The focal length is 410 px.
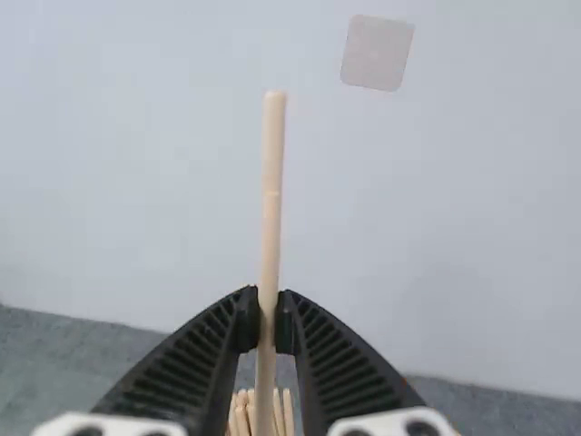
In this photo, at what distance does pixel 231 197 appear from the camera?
446mm

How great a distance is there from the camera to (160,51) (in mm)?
394

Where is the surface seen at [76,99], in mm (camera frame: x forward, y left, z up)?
(431, 216, 118)

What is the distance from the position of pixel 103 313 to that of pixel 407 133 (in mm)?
455

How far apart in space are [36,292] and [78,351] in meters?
0.126

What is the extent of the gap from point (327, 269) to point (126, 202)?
9.53 inches

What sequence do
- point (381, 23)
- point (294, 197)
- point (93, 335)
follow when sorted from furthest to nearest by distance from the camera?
point (93, 335) → point (294, 197) → point (381, 23)

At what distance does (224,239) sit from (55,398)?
25.0cm

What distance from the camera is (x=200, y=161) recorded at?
433 millimetres

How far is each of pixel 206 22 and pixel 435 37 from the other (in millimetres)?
201

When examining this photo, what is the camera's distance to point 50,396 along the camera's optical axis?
45.3 centimetres

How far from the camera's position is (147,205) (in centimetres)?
47.2

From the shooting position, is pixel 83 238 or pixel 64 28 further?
pixel 83 238

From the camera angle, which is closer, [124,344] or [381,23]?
[381,23]

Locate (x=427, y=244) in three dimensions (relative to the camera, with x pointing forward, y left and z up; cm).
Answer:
(42.8, -14.7, -3.3)

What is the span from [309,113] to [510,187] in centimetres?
20.1

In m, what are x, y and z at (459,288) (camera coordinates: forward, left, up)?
(0.443, -0.187, -0.080)

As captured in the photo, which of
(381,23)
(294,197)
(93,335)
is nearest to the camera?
(381,23)

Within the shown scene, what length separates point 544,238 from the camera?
0.404 meters

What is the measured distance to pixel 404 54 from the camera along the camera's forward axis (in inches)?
14.15

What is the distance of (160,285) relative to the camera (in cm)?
52.4

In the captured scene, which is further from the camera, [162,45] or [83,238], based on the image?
[83,238]

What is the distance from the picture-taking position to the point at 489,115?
1.201 ft
